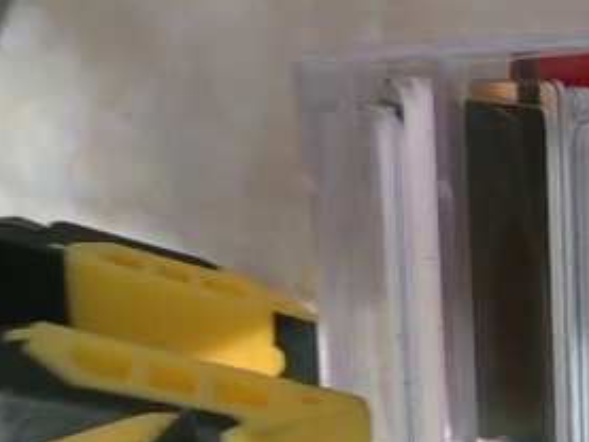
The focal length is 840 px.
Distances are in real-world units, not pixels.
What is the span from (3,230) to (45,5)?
102 mm

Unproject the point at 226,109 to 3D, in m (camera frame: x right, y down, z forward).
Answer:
(-0.018, -0.031, 0.232)

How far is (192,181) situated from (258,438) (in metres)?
0.119

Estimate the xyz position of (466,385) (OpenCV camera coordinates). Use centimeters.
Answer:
(3.1, 2.9, 15.0)

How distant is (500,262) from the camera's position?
0.439ft

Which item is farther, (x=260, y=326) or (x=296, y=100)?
(x=296, y=100)

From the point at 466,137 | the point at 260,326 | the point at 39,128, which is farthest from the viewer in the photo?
the point at 39,128

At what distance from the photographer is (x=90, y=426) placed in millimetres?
128

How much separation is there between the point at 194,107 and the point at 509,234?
12.9 centimetres

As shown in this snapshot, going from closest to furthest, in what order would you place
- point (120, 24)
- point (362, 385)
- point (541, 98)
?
point (541, 98), point (362, 385), point (120, 24)

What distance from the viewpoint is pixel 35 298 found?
188 millimetres

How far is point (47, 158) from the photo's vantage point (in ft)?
0.905

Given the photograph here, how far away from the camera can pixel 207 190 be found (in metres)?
0.240

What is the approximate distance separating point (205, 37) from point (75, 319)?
8.5cm

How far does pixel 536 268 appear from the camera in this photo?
0.399 ft

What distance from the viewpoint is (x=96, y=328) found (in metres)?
0.191

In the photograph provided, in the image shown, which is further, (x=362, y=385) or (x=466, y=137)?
(x=362, y=385)

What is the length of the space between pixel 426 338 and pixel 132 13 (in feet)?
0.471

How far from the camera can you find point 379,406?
0.164m

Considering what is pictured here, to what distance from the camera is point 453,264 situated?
145 millimetres

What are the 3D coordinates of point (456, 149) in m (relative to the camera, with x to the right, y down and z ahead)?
(0.028, -0.012, 0.143)

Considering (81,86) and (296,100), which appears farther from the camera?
(81,86)

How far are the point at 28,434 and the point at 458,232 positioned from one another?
0.072 m
